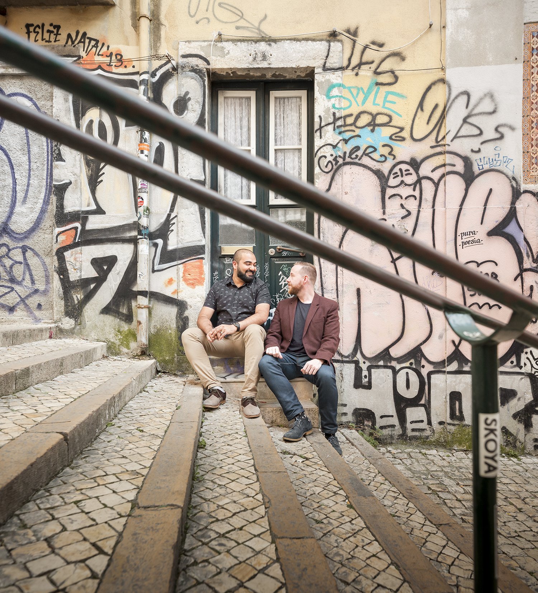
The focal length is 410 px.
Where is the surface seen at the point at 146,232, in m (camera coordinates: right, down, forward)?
(-1.41, -0.74, 4.69)

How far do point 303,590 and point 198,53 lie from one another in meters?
5.16

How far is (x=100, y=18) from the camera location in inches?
186

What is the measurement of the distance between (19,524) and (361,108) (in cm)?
485

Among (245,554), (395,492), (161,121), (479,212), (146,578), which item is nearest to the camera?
(161,121)

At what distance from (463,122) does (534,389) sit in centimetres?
314

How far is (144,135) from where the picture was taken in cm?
464

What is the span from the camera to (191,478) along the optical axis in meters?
2.14

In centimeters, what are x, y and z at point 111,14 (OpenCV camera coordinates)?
(-182, -327, 472)

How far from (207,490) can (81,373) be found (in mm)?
1971

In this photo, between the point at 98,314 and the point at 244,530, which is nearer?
the point at 244,530

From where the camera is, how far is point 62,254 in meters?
4.75

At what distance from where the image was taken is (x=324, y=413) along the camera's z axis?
3609mm

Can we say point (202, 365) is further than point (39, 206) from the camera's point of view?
No

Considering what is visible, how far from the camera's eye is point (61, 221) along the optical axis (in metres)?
4.75

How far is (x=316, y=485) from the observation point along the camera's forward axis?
246cm

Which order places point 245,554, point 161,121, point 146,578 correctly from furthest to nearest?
point 245,554
point 146,578
point 161,121

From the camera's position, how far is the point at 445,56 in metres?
4.66

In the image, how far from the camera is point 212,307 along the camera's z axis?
4.34 metres

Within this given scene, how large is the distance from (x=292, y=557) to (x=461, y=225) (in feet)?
13.7

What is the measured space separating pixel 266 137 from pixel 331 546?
14.8 ft

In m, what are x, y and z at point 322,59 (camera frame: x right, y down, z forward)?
(0.62, -2.75, 4.72)

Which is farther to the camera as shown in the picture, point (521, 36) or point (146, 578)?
point (521, 36)
